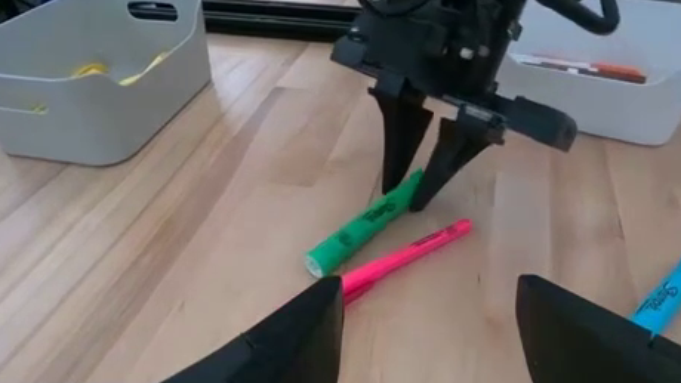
Query: The surface at column 501, row 266 is how far from the camera in inches?
Result: 12 in or so.
Query: Report the depth value at the surface at column 557, row 224. [inches]
Result: About 13 in.
Query: is the camera less than 8 in away from the surface at column 345, row 265
(yes/no)
Result: No.
Query: From the surface at column 203, row 261, how far is the surface at column 342, row 200 in inches?
Result: They're about 4 in apart.
Query: Along the viewing direction, how far away is the surface at column 28, row 289 in inches?
Result: Around 13 in.
Query: How far would I have to move to get from the surface at column 501, row 266 to the surface at column 345, row 265 in a straight line in inches?
Result: About 4 in.
